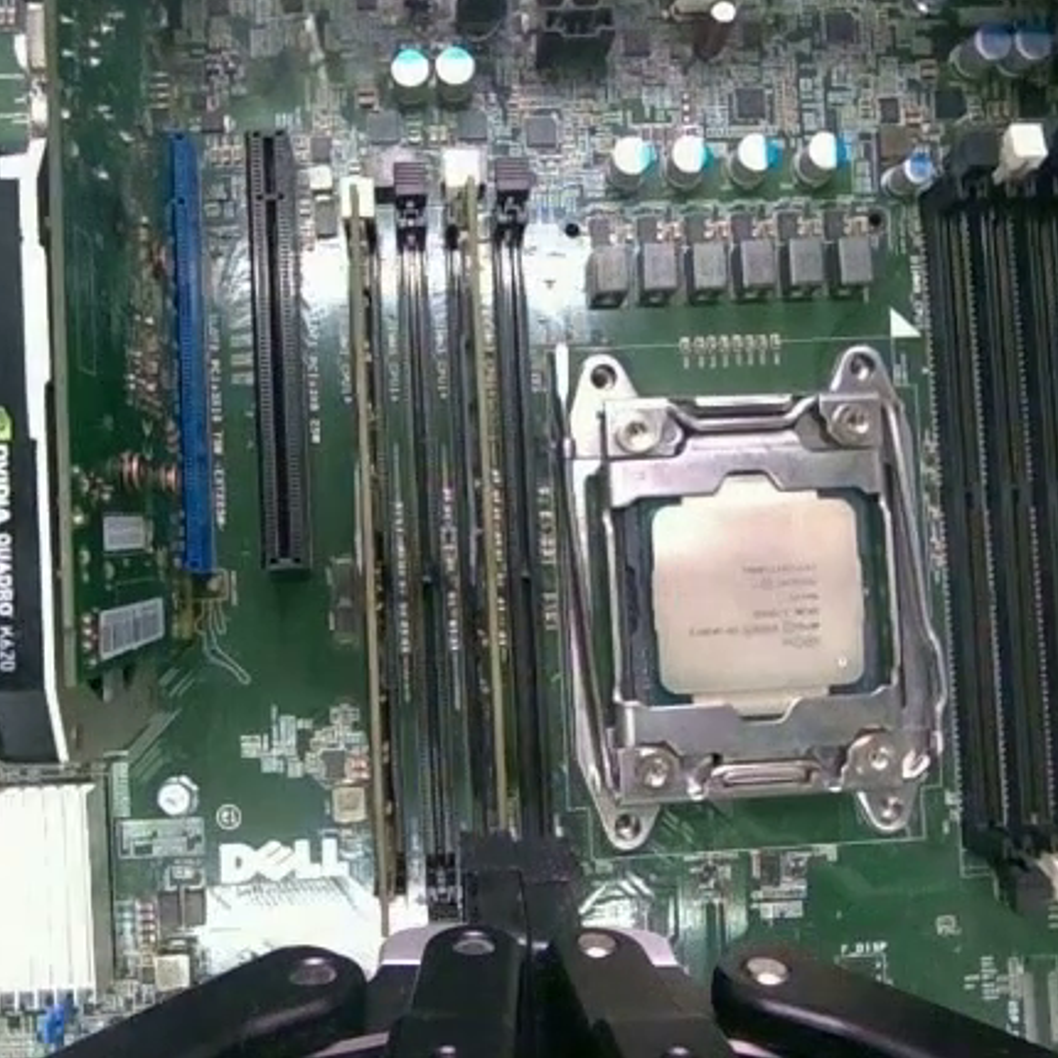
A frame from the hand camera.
Operator: How far would I have to move to get from the silver processor at pixel (754, 589) to the black expansion card at pixel (1, 468) in a straight line? Tell me briefly.
Robot: roughly 0.141 metres
Operator: Please report the distance between the lens and the silver processor. Answer in a sentence.
Robot: I'd estimate 0.199 metres.
Operator: With the gripper opened to 0.03 metres, will the silver processor fit between the fingers?
Robot: no
Operator: What depth does the camera see the black expansion card at? Answer in a sentence.
Robot: I'd say 0.134 metres.
